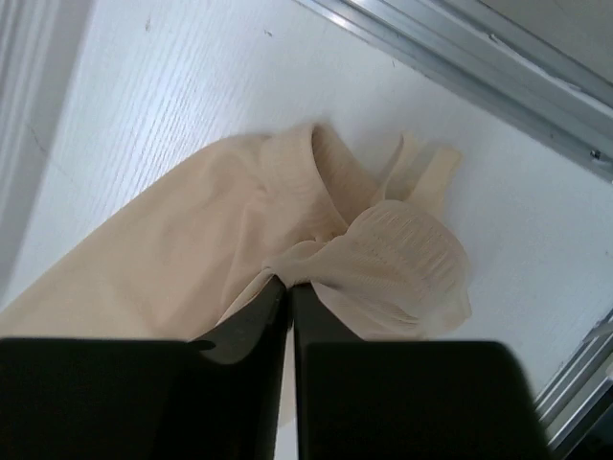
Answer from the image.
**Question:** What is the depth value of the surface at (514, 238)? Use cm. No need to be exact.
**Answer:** Maybe 27 centimetres.

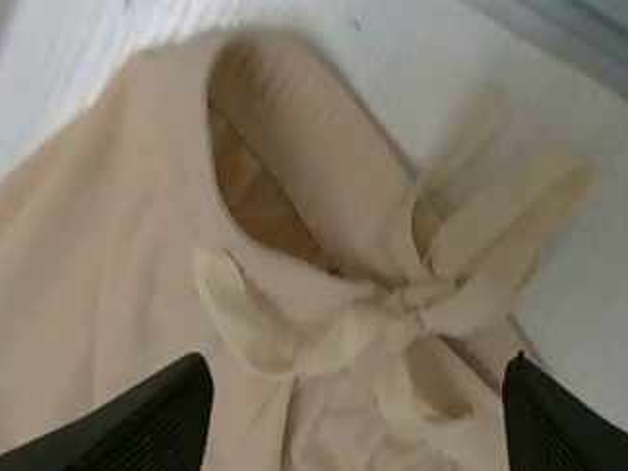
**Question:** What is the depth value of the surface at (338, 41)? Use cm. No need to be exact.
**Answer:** Maybe 24 centimetres.

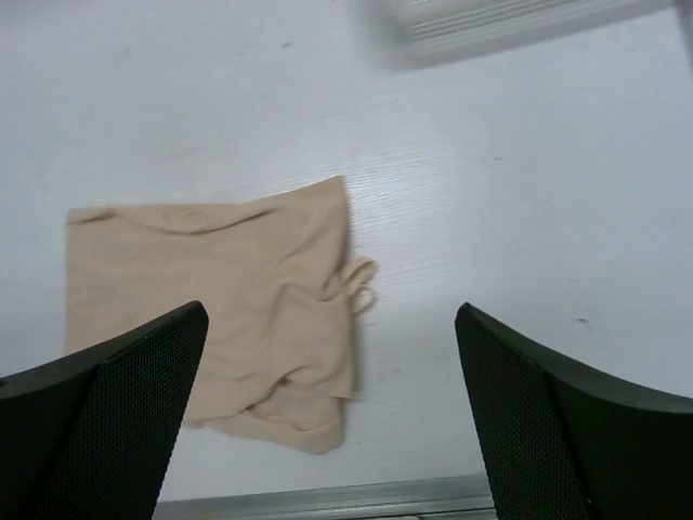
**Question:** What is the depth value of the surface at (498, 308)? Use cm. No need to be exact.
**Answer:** Maybe 41 centimetres.

